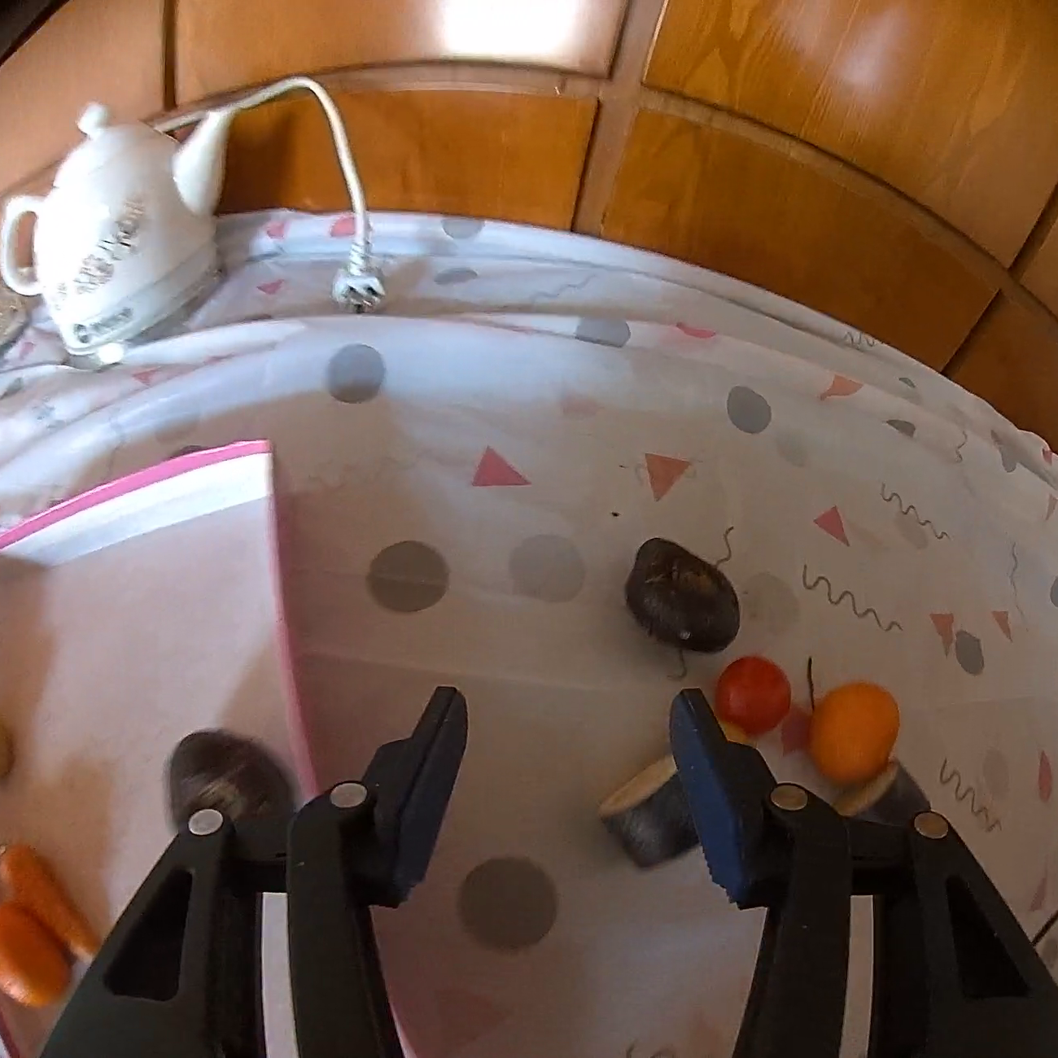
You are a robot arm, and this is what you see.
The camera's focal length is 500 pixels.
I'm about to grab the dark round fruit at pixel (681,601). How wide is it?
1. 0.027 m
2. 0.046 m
2.
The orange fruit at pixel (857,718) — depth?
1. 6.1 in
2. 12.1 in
1.
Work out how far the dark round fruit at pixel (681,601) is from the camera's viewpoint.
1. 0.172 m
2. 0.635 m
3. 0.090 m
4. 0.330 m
1.
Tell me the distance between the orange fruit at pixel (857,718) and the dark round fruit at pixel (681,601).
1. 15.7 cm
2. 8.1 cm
2.
